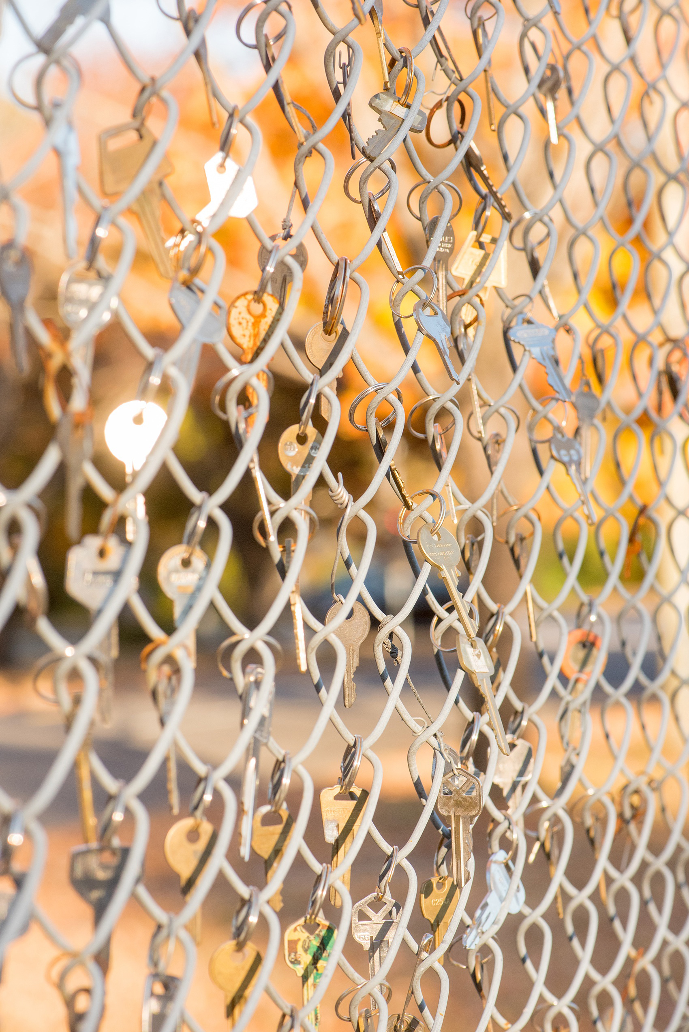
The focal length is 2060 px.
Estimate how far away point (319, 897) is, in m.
0.951
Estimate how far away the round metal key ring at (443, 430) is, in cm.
100.9
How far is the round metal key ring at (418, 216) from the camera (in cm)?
101.4
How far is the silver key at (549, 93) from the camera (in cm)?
108.3
